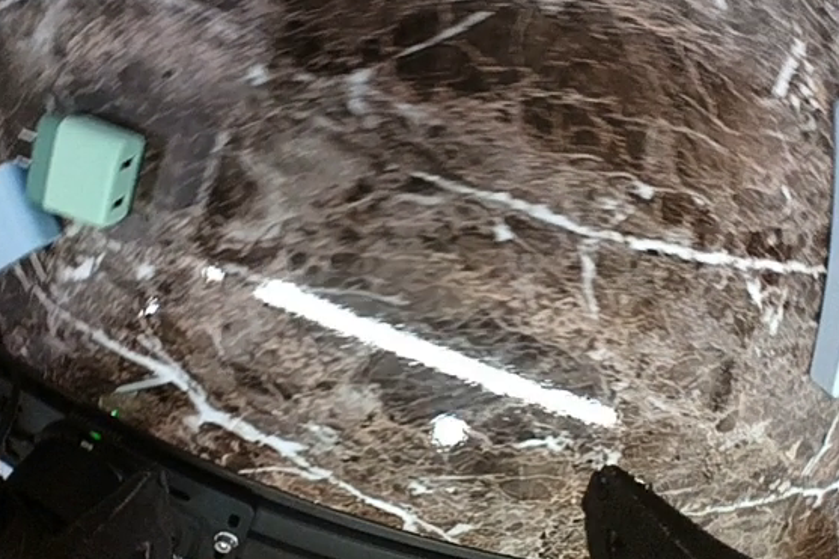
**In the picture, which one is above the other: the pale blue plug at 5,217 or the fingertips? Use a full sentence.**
In the picture, the pale blue plug at 5,217 is above the fingertips.

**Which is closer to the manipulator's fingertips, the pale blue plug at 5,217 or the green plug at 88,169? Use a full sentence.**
Between the pale blue plug at 5,217 and the green plug at 88,169, the closer to the fingers is the green plug.

